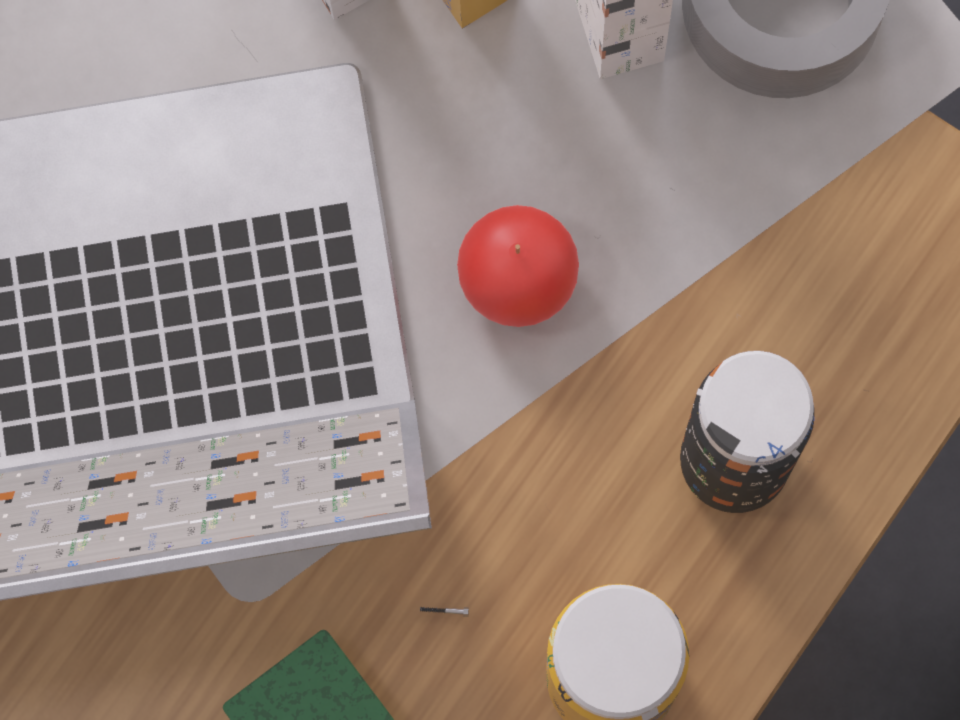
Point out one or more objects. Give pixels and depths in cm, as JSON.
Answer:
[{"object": "laptop", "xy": [198, 334], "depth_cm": 144.6}, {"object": "jar", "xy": [746, 431], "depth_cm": 129.0}]

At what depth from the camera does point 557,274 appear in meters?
1.407

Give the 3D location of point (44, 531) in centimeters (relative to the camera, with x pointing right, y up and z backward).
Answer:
(-21.9, -8.6, -131.9)

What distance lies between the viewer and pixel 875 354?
4.754ft

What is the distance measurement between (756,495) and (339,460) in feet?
0.719

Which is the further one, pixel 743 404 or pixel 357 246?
pixel 357 246

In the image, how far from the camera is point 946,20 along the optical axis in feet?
4.890

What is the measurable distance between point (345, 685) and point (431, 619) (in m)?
0.066

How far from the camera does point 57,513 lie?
1.343 metres

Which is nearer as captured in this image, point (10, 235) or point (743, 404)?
point (743, 404)

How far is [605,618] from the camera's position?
1292 mm

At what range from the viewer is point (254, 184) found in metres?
1.465

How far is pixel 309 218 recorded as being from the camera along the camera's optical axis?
145.9cm

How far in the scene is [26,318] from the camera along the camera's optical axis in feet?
4.758

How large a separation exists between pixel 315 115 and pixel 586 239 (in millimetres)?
168

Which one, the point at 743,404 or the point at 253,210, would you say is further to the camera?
the point at 253,210

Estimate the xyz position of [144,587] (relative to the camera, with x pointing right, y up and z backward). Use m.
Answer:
(-0.183, -0.124, -1.429)

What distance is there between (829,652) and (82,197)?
95.3 cm
